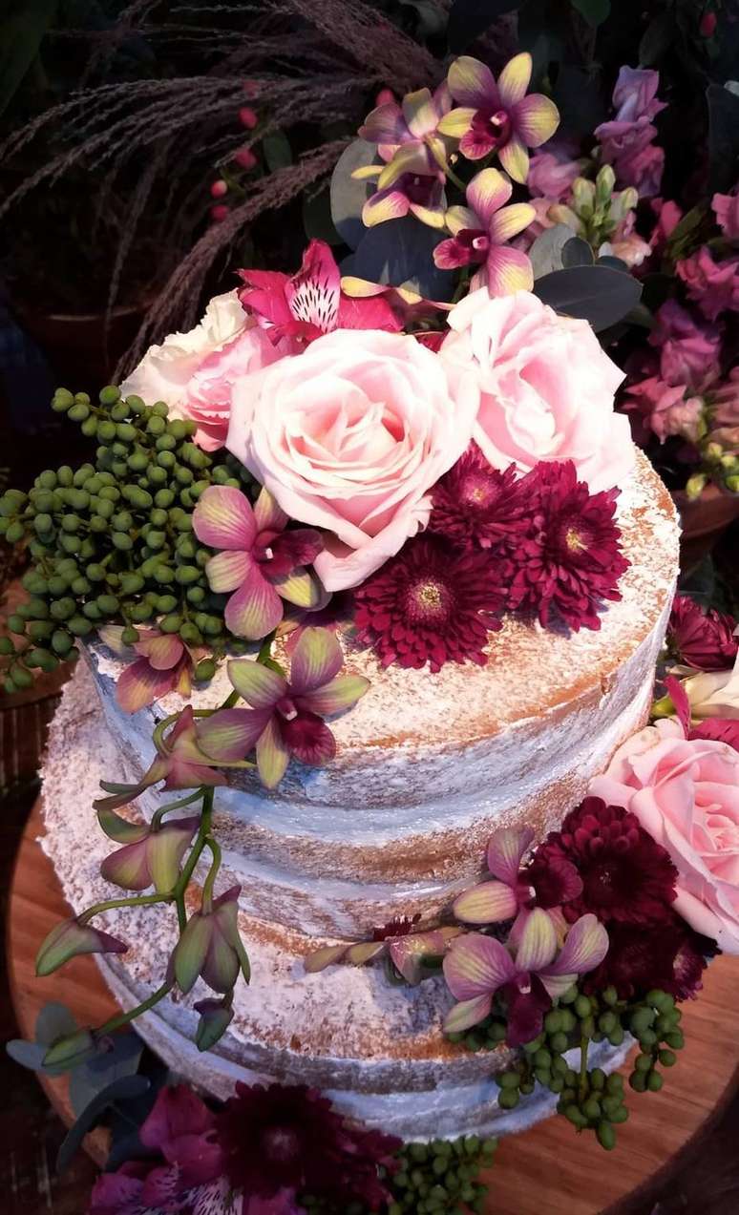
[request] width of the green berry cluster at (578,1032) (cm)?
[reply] About 7.9 cm across.
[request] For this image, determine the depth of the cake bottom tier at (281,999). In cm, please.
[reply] Estimated at 47.0 cm.
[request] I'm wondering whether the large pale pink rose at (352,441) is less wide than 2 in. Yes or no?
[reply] no
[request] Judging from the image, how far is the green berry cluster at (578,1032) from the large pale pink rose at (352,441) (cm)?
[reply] Straight line: 21.8 cm.
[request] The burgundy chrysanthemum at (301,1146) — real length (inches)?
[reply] My estimate is 2.5 in.
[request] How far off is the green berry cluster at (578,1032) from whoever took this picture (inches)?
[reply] I'd estimate 17.5 in.
